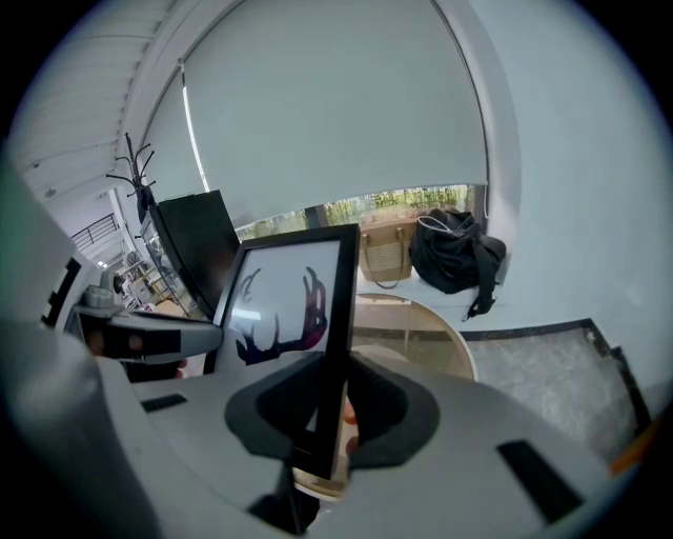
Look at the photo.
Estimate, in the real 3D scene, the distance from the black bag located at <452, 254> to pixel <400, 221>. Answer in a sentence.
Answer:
The black bag located at <452, 254> and pixel <400, 221> are 239 millimetres apart.
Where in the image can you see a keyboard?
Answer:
I don't see the keyboard anywhere in the frame.
